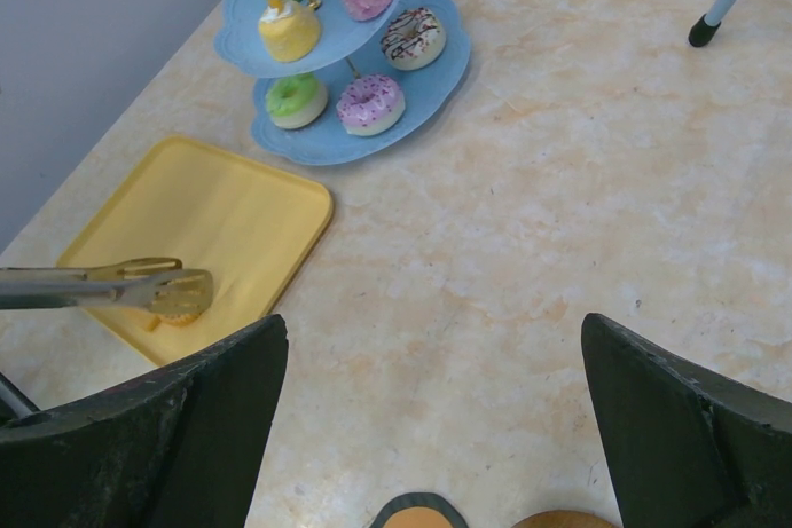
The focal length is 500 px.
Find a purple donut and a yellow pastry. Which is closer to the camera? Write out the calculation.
Purple donut: pixel (370, 97), depth ≈ 48.9 cm
Yellow pastry: pixel (290, 29), depth ≈ 43.3 cm
Comparison: 43.3 < 48.9
Answer: yellow pastry
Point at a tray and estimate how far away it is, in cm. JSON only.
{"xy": [205, 207], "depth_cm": 53.8}
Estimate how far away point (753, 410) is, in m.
0.08
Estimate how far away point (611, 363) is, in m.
0.12
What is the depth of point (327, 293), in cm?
43.7
